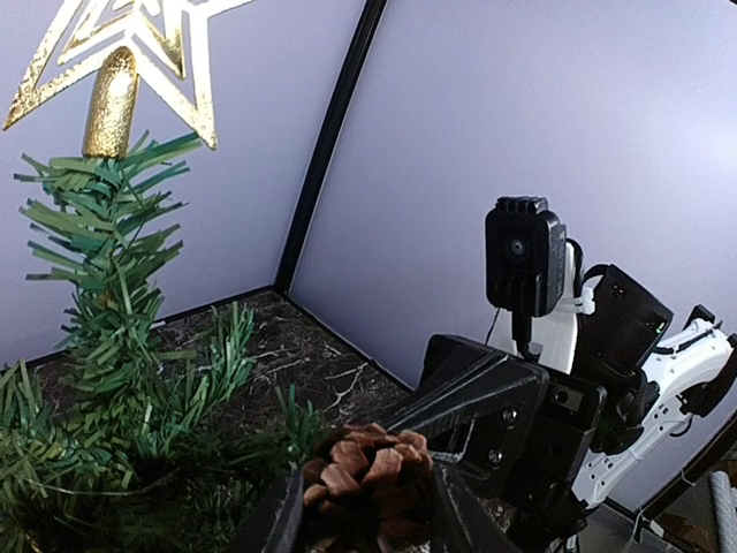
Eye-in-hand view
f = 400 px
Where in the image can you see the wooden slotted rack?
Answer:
I don't see any wooden slotted rack in this image.
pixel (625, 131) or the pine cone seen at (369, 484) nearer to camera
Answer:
The pine cone seen at (369, 484) is the nearer one.
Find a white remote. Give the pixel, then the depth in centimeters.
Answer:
I don't see the white remote anywhere in the frame.
